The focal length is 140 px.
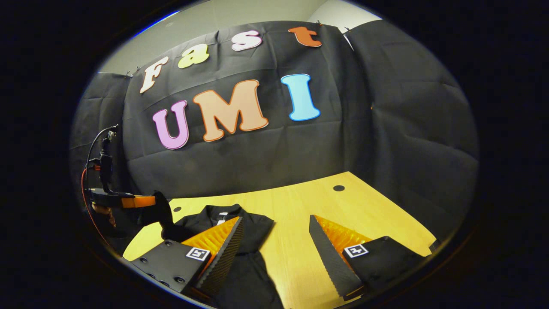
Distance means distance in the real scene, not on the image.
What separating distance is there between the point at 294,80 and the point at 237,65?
13.24 inches

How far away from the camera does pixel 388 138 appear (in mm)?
633

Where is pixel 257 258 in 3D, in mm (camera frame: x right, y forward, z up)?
(-38, 303, -274)

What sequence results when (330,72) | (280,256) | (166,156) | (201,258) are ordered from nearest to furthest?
(201,258) → (280,256) → (330,72) → (166,156)

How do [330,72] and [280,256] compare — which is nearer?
[280,256]

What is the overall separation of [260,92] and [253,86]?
0.059 m

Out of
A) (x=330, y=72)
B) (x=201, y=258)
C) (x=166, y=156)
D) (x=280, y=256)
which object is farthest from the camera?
(x=166, y=156)

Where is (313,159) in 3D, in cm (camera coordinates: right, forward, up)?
(23.2, 75.2, 5.6)

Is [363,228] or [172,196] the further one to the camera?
[172,196]

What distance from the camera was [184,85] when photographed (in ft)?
1.906

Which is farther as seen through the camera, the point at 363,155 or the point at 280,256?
the point at 363,155

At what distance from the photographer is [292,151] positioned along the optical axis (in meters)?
0.744

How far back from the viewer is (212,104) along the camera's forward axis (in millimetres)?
638

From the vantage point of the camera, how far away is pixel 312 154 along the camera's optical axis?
74.5 cm

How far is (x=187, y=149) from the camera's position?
0.708 m

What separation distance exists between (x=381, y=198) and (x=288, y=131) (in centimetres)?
57.5

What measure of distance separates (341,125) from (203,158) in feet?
2.636

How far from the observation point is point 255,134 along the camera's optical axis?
71.3cm

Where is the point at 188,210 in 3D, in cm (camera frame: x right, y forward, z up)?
(-42.4, 61.0, -24.5)

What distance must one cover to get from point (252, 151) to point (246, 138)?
0.270 ft

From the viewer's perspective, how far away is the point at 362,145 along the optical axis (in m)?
0.737

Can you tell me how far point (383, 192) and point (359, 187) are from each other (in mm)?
481

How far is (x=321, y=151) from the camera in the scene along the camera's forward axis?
2.423 ft
